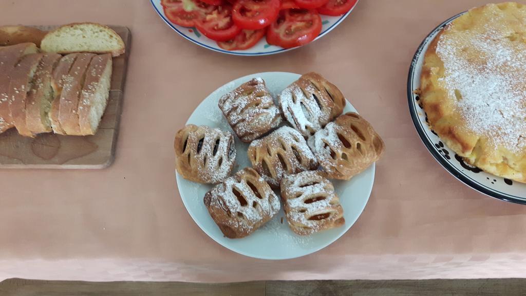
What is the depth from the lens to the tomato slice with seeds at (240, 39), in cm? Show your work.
Edge pixels: (222, 49), (264, 30)
Physical size parallel to the image plane: about 6.2 cm
Size in the image = sqrt((264 - 222)^2 + (49 - 30)^2) = 46 px
Focal length: about 370 px
Distance = focal length * physical size / size in the image = 370 * 6.2 / 46 = 49.9 cm
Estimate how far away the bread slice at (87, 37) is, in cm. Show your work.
Edge pixels: (40, 41), (125, 45)
Physical size parallel to the image plane: about 12.0 cm
Size in the image = sqrt((125 - 40)^2 + (45 - 41)^2) = 85 px
Distance = focal length * physical size / size in the image = 370 * 12.0 / 85 = 52.2 cm
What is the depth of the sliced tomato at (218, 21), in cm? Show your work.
Edge pixels: (197, 29), (231, 8)
Physical size parallel to the image plane: about 5.4 cm
Size in the image = sqrt((231 - 197)^2 + (29 - 8)^2) = 40 px
Distance = focal length * physical size / size in the image = 370 * 5.4 / 40 = 50.0 cm
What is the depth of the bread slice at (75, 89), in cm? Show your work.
Edge pixels: (79, 53), (70, 135)
Physical size parallel to the image plane: about 10.3 cm
Size in the image = sqrt((79 - 70)^2 + (135 - 53)^2) = 82 px
Distance = focal length * physical size / size in the image = 370 * 10.3 / 82 = 46.5 cm
